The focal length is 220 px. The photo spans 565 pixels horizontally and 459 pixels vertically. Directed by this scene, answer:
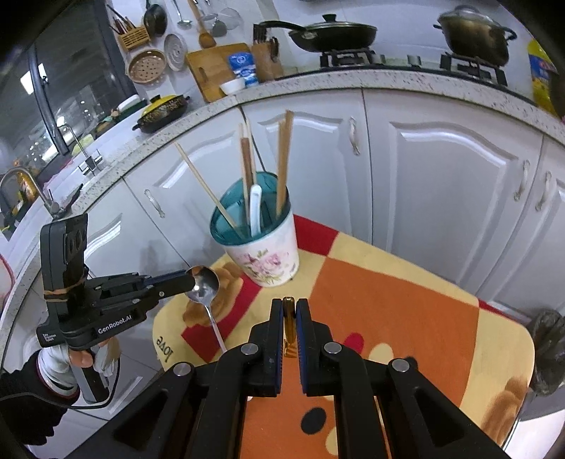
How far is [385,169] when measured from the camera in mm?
505

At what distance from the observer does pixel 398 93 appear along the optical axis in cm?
32.5

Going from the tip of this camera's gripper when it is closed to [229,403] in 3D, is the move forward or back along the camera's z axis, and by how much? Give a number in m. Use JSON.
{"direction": "back", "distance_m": 0.077}

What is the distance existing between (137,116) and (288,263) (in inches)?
43.74

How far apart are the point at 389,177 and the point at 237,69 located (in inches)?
32.29

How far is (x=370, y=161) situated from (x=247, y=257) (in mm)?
442

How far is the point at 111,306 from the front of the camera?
5.32 inches

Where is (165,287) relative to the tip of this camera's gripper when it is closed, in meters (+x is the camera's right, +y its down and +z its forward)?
(-0.115, -0.001, 0.055)

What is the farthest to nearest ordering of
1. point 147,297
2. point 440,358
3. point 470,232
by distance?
point 470,232, point 440,358, point 147,297

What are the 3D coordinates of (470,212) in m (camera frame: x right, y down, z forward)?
(0.469, -0.097, 0.394)

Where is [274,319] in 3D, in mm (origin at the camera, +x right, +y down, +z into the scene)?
(-5, 33, 101)

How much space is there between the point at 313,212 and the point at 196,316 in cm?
63.2

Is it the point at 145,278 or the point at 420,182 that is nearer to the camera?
the point at 145,278

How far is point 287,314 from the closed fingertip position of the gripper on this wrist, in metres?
0.012

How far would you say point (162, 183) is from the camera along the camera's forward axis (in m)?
0.556

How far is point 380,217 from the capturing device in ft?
2.091

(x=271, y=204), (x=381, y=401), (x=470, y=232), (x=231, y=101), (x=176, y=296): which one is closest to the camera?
(x=381, y=401)

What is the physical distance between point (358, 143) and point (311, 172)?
22.1cm

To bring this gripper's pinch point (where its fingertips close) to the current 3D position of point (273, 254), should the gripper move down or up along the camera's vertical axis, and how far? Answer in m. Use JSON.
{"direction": "up", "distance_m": 0.031}

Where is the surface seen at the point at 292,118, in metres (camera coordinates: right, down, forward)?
(0.009, -0.157, 0.223)

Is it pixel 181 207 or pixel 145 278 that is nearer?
pixel 145 278

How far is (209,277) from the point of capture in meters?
0.215

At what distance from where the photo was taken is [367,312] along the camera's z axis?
0.893 feet

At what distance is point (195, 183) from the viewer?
0.641m

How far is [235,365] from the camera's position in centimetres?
7.0

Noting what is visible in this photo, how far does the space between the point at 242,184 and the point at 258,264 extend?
129 mm

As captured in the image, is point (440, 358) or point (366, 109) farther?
point (366, 109)
